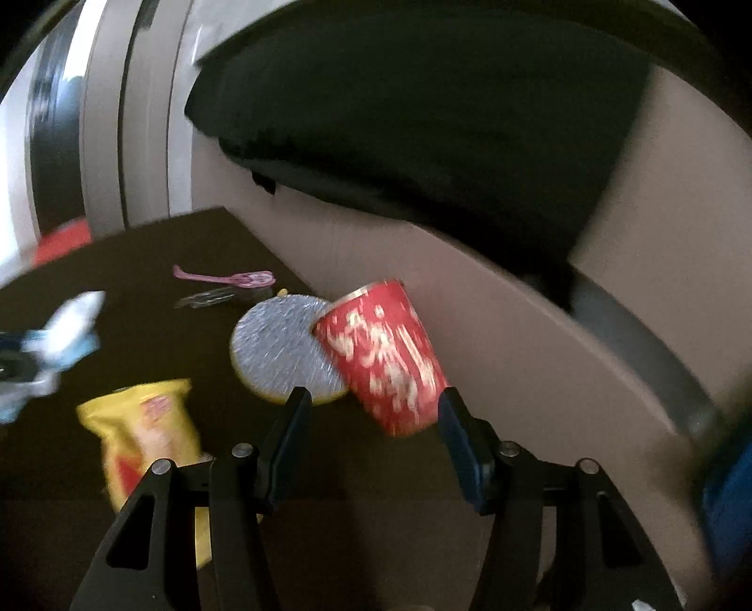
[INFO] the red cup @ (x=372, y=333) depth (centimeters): 16
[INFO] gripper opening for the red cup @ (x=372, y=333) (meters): 0.05
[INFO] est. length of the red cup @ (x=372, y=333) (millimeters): 87
